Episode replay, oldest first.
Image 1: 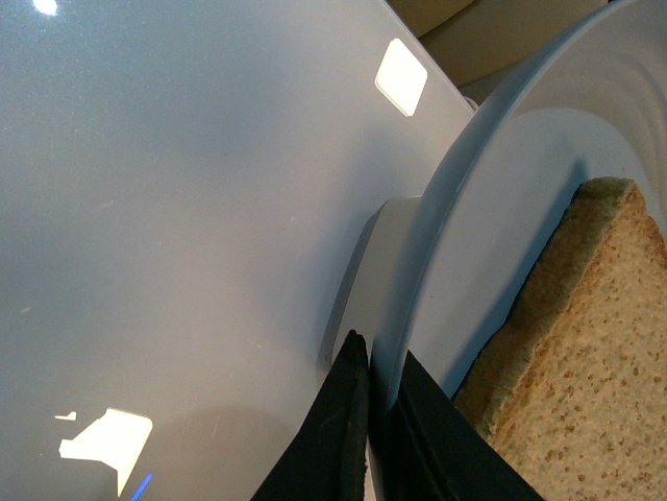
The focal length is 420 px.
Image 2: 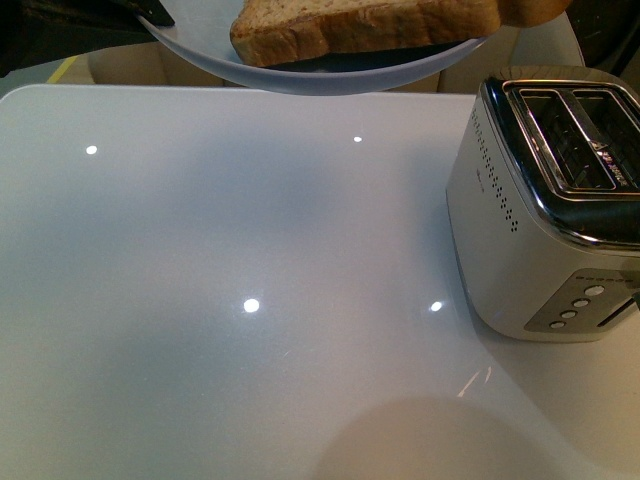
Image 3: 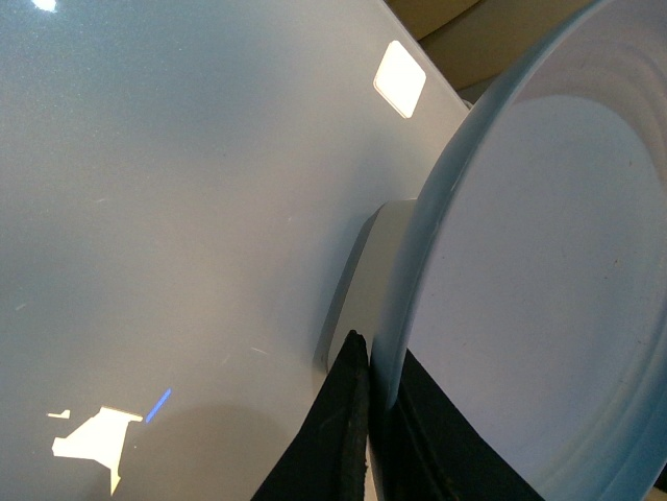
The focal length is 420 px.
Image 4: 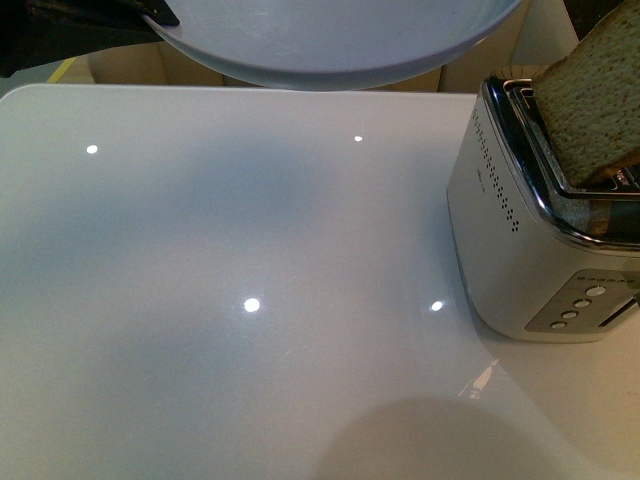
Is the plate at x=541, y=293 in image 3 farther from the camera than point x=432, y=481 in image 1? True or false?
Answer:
true
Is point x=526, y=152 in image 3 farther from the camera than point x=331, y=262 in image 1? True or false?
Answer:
false
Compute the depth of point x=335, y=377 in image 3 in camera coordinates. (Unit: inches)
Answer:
3.1
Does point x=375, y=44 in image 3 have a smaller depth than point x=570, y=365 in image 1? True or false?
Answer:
false
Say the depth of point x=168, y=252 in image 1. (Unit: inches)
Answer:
15.1
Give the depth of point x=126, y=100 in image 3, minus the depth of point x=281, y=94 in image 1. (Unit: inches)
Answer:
-3.8
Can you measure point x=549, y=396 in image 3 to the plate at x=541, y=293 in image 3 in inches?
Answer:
1.9
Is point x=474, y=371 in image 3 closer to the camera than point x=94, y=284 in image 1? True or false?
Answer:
true
